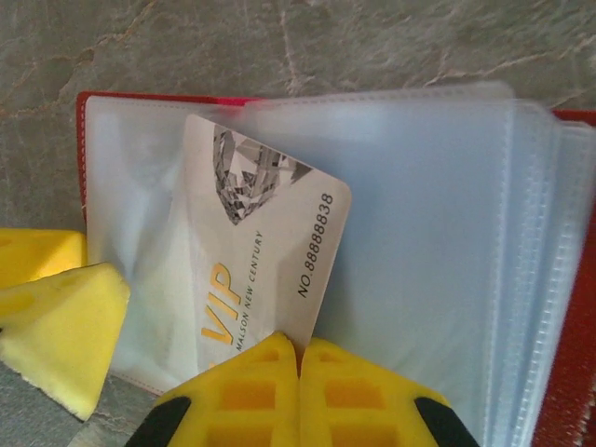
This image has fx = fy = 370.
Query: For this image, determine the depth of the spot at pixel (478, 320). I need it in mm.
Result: about 74 millimetres
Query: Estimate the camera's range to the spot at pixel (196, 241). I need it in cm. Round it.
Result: about 10 centimetres
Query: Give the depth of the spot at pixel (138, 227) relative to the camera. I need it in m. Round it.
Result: about 0.12 metres
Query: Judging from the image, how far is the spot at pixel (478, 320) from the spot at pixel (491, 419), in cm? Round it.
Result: about 2 centimetres
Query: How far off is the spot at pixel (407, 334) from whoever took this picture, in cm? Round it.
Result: about 8 centimetres
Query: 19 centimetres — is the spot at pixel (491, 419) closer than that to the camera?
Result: yep
